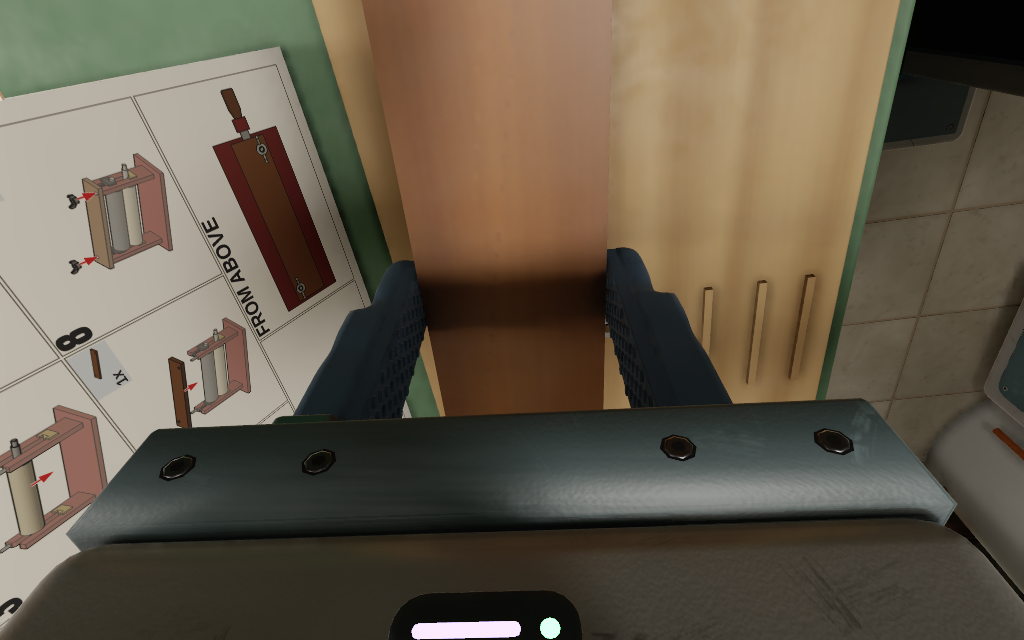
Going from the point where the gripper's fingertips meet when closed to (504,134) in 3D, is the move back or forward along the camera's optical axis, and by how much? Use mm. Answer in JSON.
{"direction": "back", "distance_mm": 34}

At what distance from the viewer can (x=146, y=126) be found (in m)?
0.261

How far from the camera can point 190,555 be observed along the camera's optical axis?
0.061 m

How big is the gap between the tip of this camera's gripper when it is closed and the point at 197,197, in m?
0.224

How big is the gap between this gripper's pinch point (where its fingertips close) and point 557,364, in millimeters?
31

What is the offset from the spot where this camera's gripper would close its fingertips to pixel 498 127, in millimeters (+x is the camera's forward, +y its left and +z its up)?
(-35, 4, 36)

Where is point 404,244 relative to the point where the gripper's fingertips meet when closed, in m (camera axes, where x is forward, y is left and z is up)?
(0.213, 0.080, 0.044)

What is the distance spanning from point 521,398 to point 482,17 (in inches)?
4.49

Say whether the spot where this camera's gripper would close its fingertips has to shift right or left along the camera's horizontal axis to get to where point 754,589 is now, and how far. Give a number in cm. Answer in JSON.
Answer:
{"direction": "right", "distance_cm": 2.4}

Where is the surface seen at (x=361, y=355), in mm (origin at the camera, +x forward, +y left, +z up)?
(116, 34, -8)

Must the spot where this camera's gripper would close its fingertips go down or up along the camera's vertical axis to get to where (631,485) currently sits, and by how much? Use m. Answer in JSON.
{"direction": "down", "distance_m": 0.033}

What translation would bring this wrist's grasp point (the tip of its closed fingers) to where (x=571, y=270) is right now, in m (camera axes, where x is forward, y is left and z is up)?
(-0.014, -0.017, 0.002)

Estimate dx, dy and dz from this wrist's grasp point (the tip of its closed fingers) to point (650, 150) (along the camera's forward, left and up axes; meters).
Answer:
(0.174, -0.091, 0.100)

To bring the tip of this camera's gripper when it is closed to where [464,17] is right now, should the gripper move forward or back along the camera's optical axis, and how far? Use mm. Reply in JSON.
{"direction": "back", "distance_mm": 48}

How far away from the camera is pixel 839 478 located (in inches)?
2.52

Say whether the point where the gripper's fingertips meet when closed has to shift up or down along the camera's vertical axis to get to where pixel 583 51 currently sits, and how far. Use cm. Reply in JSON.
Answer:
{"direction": "up", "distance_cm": 5.1}

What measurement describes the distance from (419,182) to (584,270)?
2.08 inches

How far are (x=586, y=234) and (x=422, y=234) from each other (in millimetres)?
46

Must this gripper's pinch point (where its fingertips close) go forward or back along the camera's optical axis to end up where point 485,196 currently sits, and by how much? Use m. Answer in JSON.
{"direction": "back", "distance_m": 0.025}

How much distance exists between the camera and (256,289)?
0.326 m
